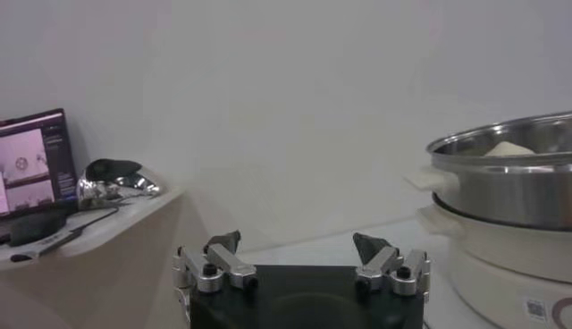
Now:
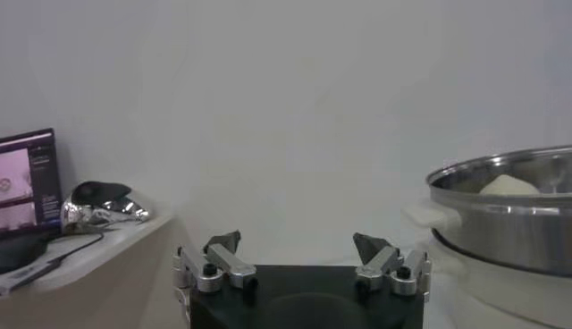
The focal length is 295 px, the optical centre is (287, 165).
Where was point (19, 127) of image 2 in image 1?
[30, 108]
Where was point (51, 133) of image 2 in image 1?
[61, 113]
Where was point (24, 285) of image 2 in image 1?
[51, 251]
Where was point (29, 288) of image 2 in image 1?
[56, 253]
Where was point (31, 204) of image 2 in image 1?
[48, 181]
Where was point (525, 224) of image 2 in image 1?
[521, 183]
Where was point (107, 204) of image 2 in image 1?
[120, 180]
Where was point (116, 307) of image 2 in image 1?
[133, 279]
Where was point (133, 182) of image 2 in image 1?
[142, 159]
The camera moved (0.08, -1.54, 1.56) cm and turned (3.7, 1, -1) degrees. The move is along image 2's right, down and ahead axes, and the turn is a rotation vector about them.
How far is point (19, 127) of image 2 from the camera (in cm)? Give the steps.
Match in image 1: (30, 108)
Lens distortion: small
Without the rotation = (30, 108) rotated by (-3.7, -1, 1) degrees = (25, 122)
Disparity in x = 25 - 19 = 6 px, too small to triangulate
Depth ≈ 72.1 cm
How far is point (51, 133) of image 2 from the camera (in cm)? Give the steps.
Match in image 1: (61, 113)
Lens distortion: small
Without the rotation = (61, 113) rotated by (-3.7, -1, 1) degrees = (56, 128)
Disparity in x = 56 - 51 = 5 px, too small to triangulate
Depth ≈ 69.5 cm
